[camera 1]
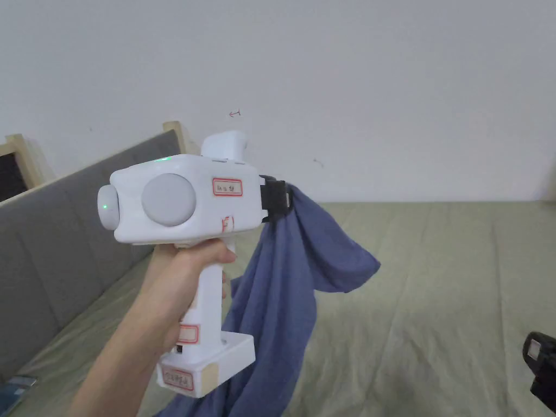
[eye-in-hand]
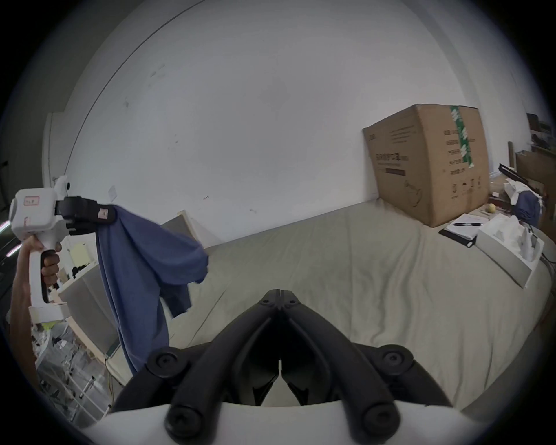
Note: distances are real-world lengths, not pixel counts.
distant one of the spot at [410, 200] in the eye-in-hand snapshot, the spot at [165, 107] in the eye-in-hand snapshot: The spot at [165, 107] in the eye-in-hand snapshot
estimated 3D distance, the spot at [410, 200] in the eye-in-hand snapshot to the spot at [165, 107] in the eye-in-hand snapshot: 191 cm
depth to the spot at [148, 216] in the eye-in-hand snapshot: 137 cm
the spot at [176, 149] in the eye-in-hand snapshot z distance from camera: 112 cm
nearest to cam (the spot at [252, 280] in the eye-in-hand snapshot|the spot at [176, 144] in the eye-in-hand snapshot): The spot at [252, 280] in the eye-in-hand snapshot
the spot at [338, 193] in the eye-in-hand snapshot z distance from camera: 109 cm
